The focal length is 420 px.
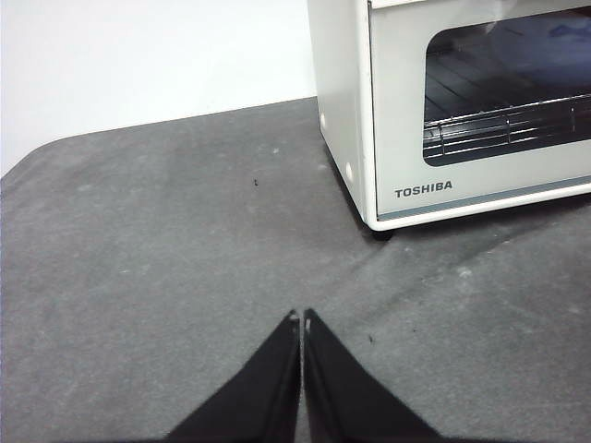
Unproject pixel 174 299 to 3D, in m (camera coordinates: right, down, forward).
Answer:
(-0.097, 0.059, 0.318)

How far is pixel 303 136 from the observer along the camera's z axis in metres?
0.558

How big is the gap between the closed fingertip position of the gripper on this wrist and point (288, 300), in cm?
18.0

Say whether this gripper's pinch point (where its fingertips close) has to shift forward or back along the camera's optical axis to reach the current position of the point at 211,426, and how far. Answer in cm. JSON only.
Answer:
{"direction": "back", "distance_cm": 5.3}

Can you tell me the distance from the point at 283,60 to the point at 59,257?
0.427m

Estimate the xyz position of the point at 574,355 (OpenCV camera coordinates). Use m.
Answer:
(0.152, 0.075, 0.235)

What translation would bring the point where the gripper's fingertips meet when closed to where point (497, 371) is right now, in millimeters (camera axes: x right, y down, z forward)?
(107, 53, 110)

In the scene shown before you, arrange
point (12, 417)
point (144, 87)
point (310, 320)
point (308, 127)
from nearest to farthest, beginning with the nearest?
point (310, 320), point (12, 417), point (308, 127), point (144, 87)

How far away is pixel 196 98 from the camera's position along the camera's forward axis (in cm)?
65.9

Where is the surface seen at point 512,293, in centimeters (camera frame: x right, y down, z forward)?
(13.9, 4.7, 27.9)

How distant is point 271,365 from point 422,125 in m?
0.225

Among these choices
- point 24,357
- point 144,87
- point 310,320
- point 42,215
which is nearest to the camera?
point 310,320

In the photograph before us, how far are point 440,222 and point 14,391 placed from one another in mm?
331

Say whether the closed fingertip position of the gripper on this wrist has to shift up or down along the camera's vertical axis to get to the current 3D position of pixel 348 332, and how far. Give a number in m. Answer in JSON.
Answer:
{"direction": "down", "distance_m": 0.041}

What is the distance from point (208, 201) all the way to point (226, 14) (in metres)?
0.318

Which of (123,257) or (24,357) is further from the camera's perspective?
(123,257)

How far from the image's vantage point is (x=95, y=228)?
0.423 meters

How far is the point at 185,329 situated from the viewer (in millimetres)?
290

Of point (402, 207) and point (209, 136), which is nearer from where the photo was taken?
point (402, 207)

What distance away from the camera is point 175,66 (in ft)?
2.065

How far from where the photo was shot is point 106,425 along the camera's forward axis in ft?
0.776

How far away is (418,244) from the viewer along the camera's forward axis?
33.6 cm

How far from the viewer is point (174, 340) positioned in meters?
0.283

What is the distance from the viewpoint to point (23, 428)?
241 mm

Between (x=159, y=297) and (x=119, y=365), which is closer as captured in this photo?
(x=119, y=365)

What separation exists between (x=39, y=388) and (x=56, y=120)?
513 mm

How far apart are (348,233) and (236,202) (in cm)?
13.3
